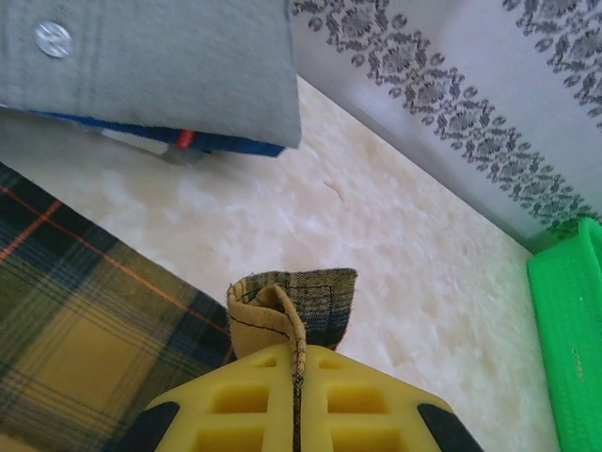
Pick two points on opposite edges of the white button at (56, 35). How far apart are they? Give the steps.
Physical size ≈ 1.2 cm
Opposite edges: (45, 52), (62, 26)
Size in pixels = √((62 - 45)² + (52 - 26)²) = 31 px
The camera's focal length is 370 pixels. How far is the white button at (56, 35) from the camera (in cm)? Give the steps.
Depth = focal length · physical size / size in pixels = 370 · 1.2 / 31 = 14.3 cm
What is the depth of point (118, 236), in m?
0.230
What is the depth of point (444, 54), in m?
0.375
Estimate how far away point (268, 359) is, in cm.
8.2
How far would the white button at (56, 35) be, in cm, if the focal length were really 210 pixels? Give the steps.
Depth = focal length · physical size / size in pixels = 210 · 1.2 / 31 = 8.1 cm
